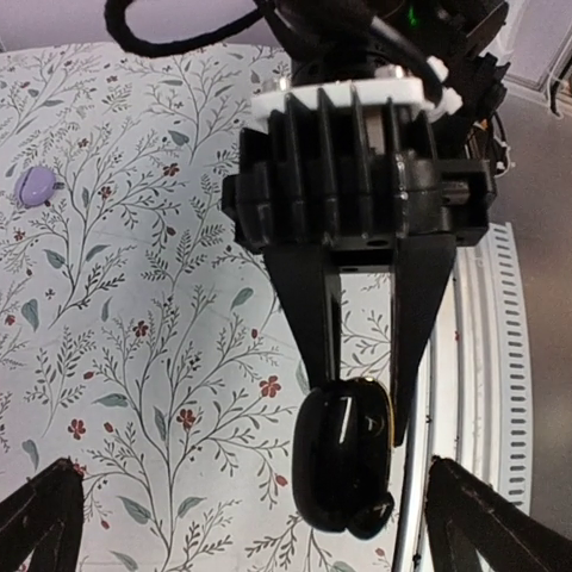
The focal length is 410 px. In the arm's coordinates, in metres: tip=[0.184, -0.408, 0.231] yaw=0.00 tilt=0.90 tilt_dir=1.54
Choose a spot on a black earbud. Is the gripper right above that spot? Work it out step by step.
Black earbud: at (344, 423)
Where the gripper would land: (244, 471)
Offset right in the image ≈ 0.030 m
Offset up in the image ≈ 0.018 m
Image right, in the arm's axes = (cos(yaw), sin(yaw)) = (cos(0.00), sin(0.00)) = (1.000, 0.000)
Image up, in the arm's axes = (-sin(yaw), cos(yaw)) = (0.000, 1.000)
Move = offset right × image right + offset up × image up = 0.030 × (1.000, 0.000) + 0.018 × (0.000, 1.000) = (0.030, 0.018) m
New position = tip + move = (0.184, -0.408) + (0.030, 0.018) = (0.214, -0.390) m
Length of the move = √(0.030² + 0.018²) = 0.035 m
Lined up (within 0.02 m)? 0.035 ≥ 0.02, so no
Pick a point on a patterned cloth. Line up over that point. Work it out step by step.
Patterned cloth: at (98, 328)
Where the gripper would land: (244, 471)
Offset right in the image ≈ -0.131 m
Offset up in the image ≈ 0.119 m
Image right, in the arm's axes = (cos(yaw), sin(yaw)) = (cos(0.00), sin(0.00)) = (1.000, 0.000)
Image up, in the arm's axes = (-sin(yaw), cos(yaw)) = (0.000, 1.000)
Move = offset right × image right + offset up × image up = -0.131 × (1.000, 0.000) + 0.119 × (0.000, 1.000) = (-0.131, 0.119) m
New position = tip + move = (0.184, -0.408) + (-0.131, 0.119) = (0.053, -0.289) m
Length of the move = √((-0.131)² + 0.119²) = 0.177 m
Lined up to begin with (within 0.02 m)? 0.177 ≥ 0.02, so no
